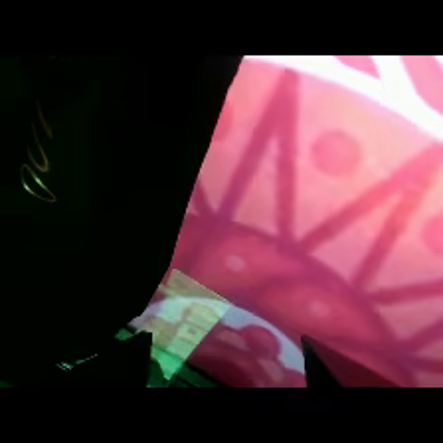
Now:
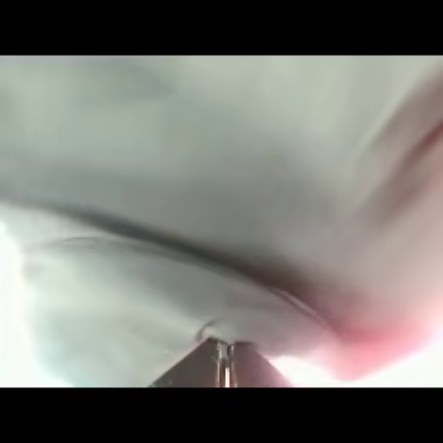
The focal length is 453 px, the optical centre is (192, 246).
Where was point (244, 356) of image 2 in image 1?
on the gripper
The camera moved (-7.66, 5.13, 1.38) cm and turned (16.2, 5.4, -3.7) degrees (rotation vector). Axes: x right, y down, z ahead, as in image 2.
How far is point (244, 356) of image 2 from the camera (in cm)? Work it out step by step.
Match in image 1: it moves with the camera, so can't triangulate
Depth by eye ≈ 13.8 cm
